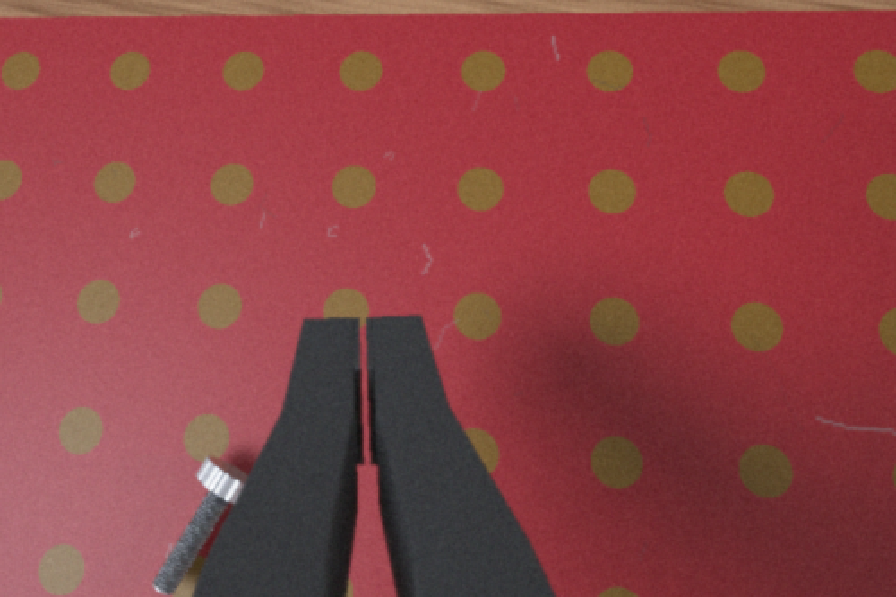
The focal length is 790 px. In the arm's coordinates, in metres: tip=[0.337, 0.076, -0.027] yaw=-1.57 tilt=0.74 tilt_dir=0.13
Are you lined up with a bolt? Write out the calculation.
Bolt: at (205, 520)
Spot straight below the gripper: (392, 385)
Gap right in the image ≈ -0.044 m
Gap up in the image ≈ -0.030 m
Image right, in the arm's axes = (cos(yaw), sin(yaw)) = (cos(-1.57), sin(-1.57)) = (0.001, -1.000)
Image up, in the arm's axes = (-sin(yaw), cos(yaw)) = (1.000, 0.001)
Move = gap right × image right + gap up × image up = -0.044 × (0.001, -1.000) + (-0.030) × (1.000, 0.001) = (-0.030, 0.044) m
Target = tip + move = (0.337, 0.076) + (-0.030, 0.044) = (0.307, 0.120) m
Length of the move = √((-0.030)² + 0.044²) = 0.053 m
Lined up (within 0.02 m)? 0.053 ≥ 0.02, so no
